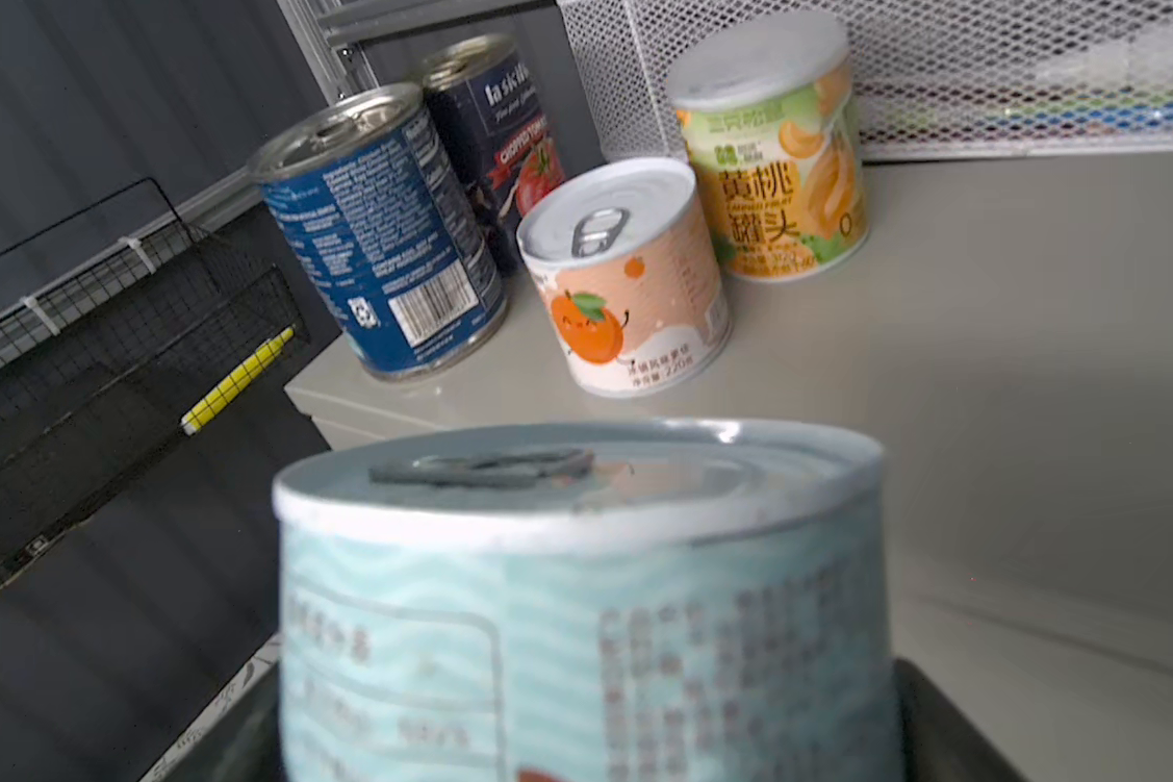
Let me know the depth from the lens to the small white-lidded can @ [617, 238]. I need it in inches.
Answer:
10.3 in
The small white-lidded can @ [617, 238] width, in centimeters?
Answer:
6.7 cm
